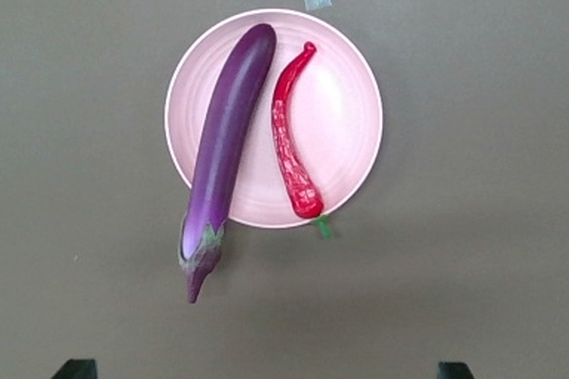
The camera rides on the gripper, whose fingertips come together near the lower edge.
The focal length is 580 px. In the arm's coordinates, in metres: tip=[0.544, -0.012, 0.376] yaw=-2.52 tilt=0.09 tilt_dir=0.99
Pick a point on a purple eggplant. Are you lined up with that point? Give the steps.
Purple eggplant: pixel (236, 92)
Where the gripper would land: (327, 176)
Gap right in the image ≈ -0.078 m
Gap up in the image ≈ 0.079 m
Image right, in the arm's axes = (cos(yaw), sin(yaw)) = (cos(-2.52), sin(-2.52)) = (-0.813, -0.582)
Image up, in the arm's axes = (-sin(yaw), cos(yaw)) = (0.582, -0.813)
Move = gap right * image right + gap up * image up = -0.078 * (-0.813, -0.582) + 0.079 * (0.582, -0.813) = (0.109, -0.019) m
Goal = tip + move = (0.544, -0.012) + (0.109, -0.019) = (0.653, -0.031) m
Length of the move = sqrt(0.109^2 + (-0.019)^2) = 0.111 m
Lined up (within 0.02 m)? 0.111 >= 0.02, so no
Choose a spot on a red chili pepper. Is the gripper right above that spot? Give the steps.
Red chili pepper: pixel (303, 191)
Where the gripper would land: (327, 176)
Gap right in the image ≈ -0.021 m
Gap up in the image ≈ -0.009 m
Image right, in the arm's axes = (cos(yaw), sin(yaw)) = (cos(-2.52), sin(-2.52)) = (-0.813, -0.582)
Image up, in the arm's axes = (-sin(yaw), cos(yaw)) = (0.582, -0.813)
Move = gap right * image right + gap up * image up = -0.021 * (-0.813, -0.582) + (-0.009) * (0.582, -0.813) = (0.012, 0.020) m
Goal = tip + move = (0.544, -0.012) + (0.012, 0.020) = (0.556, 0.008) m
Length of the move = sqrt(0.012^2 + 0.020^2) = 0.023 m
Lined up (within 0.02 m)? 0.023 >= 0.02, so no
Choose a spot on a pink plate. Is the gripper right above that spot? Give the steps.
Pink plate: pixel (335, 98)
Where the gripper would land: (327, 176)
Gap right in the image ≈ 0.007 m
Gap up in the image ≈ 0.072 m
Image right, in the arm's axes = (cos(yaw), sin(yaw)) = (cos(-2.52), sin(-2.52)) = (-0.813, -0.582)
Image up, in the arm's axes = (-sin(yaw), cos(yaw)) = (0.582, -0.813)
Move = gap right * image right + gap up * image up = 0.007 * (-0.813, -0.582) + 0.072 * (0.582, -0.813) = (0.036, -0.063) m
Goal = tip + move = (0.544, -0.012) + (0.036, -0.063) = (0.580, -0.075) m
Length of the move = sqrt(0.036^2 + (-0.063)^2) = 0.073 m
Lined up (within 0.02 m)? 0.073 >= 0.02, so no
